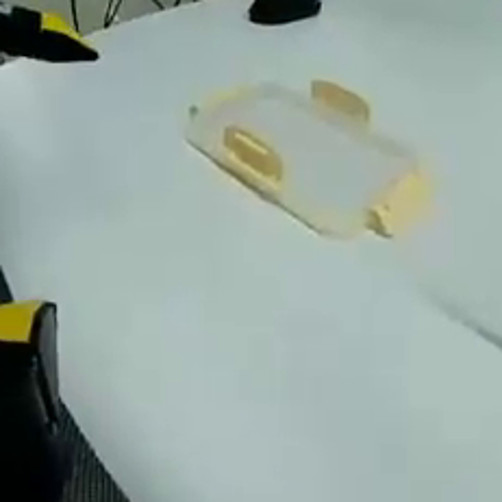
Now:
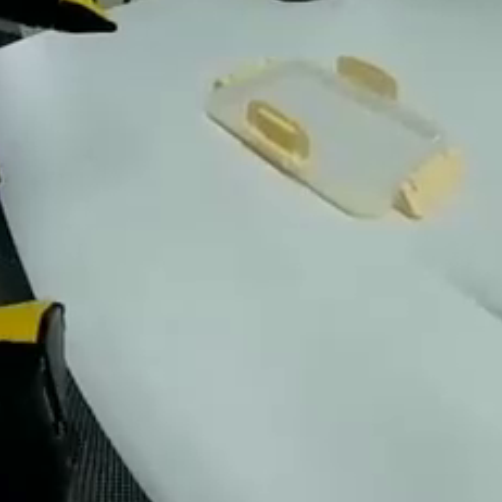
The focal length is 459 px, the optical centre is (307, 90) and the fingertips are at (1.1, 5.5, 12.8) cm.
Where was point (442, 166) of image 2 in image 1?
[414, 185]
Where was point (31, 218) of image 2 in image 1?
[15, 241]
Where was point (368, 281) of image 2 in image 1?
[342, 299]
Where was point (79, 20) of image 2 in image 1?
[60, 49]
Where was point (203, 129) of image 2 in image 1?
[181, 153]
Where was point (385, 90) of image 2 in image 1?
[358, 112]
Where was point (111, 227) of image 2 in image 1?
[93, 250]
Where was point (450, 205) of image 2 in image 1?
[423, 223]
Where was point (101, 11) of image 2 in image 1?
[81, 39]
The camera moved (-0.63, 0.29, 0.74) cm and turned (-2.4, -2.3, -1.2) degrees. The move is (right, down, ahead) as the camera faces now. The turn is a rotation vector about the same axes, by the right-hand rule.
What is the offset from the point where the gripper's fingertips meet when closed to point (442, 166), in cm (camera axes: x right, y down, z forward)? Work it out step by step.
Match in image 1: (414, 185)
Lens distortion: too large to triangulate
Depth: about 29.9 cm
Right of the camera: about 9.2 cm
Down from the camera: about 5.2 cm
Offset = (right, down, depth) - fingertips = (9.2, 5.2, 29.9) - (1.1, 5.5, 12.8) = (8.1, -0.3, 17.1) cm
Between the fingers? no
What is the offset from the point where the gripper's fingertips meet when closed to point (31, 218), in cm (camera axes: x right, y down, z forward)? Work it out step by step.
Match in image 1: (15, 241)
Lens distortion: too large to triangulate
Depth: about 25.3 cm
Right of the camera: about -18.1 cm
Down from the camera: about 8.4 cm
Offset = (right, down, depth) - fingertips = (-18.1, 8.4, 25.3) - (1.1, 5.5, 12.8) = (-19.2, 2.9, 12.5) cm
Between the fingers? no
